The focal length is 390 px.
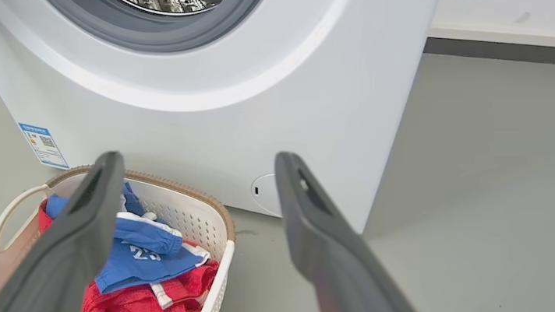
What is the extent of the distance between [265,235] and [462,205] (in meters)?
0.331

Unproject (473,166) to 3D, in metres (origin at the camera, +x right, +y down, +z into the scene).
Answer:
(0.340, 0.018, 0.773)

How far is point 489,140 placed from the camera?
82.2 cm

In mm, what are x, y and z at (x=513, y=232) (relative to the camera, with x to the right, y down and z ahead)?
(356, 117, 681)

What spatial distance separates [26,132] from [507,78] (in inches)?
39.82

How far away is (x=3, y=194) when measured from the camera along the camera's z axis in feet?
2.216

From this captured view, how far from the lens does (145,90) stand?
0.506 meters

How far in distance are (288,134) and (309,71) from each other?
97 millimetres

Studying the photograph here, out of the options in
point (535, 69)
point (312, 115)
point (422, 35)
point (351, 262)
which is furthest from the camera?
point (535, 69)

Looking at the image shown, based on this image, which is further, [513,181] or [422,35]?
[513,181]

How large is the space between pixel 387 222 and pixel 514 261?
0.577 feet

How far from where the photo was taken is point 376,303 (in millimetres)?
76

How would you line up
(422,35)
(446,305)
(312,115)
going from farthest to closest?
(446,305) > (312,115) > (422,35)

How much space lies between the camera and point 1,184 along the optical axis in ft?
2.272

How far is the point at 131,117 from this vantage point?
20.84 inches

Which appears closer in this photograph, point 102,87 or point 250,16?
point 250,16

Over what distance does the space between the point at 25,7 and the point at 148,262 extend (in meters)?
0.379

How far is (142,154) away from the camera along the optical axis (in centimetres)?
59.0

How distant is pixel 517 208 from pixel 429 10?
0.483 meters

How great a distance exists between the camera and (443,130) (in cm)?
83.9

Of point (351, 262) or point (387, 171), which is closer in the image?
point (351, 262)

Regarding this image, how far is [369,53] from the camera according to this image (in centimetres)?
39.8

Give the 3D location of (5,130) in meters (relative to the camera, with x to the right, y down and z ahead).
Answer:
(-0.641, -0.060, 0.802)
